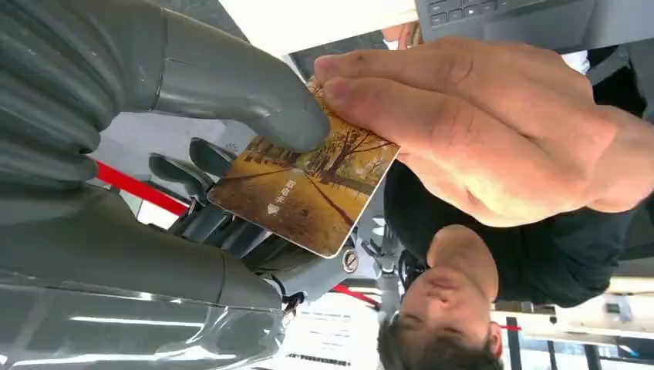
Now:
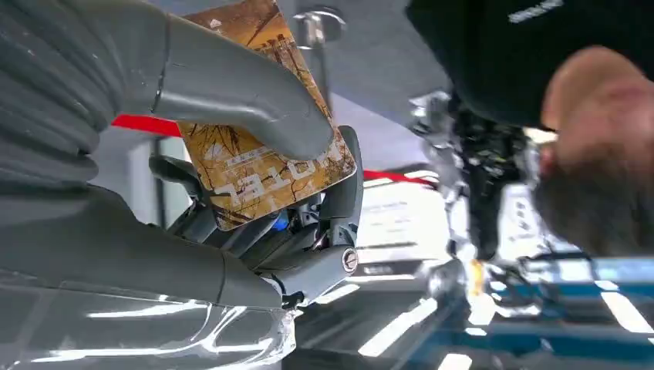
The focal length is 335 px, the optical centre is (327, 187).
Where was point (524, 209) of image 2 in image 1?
hidden
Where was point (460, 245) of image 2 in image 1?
out of view
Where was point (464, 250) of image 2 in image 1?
out of view
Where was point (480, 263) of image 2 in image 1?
out of view
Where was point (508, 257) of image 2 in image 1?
out of view
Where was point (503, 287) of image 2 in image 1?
out of view
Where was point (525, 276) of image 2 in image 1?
out of view
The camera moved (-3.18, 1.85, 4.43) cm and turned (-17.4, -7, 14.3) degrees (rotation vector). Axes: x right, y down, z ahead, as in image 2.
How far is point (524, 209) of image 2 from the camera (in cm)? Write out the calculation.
Match in image 1: hidden, so can't triangulate
Estimated depth ≈ 139.5 cm
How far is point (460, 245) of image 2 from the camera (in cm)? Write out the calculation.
Match in image 1: out of view, so can't triangulate
Estimated depth ≈ 139.7 cm
